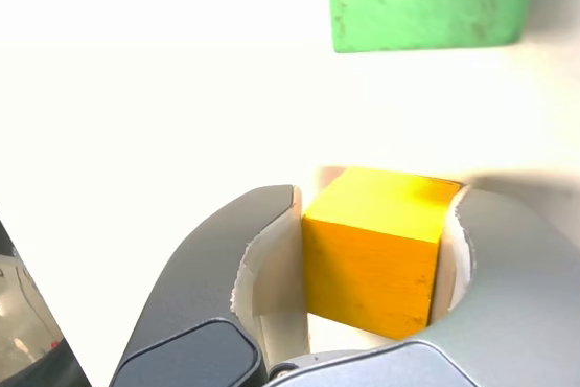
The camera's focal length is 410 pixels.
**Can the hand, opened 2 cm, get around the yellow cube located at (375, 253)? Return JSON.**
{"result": false}

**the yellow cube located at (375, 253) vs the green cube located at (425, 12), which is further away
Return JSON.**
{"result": "yellow cube"}

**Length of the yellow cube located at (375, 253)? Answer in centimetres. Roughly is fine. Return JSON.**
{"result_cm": 5}

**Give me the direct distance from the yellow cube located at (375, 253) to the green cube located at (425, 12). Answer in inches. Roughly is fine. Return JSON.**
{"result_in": 2}

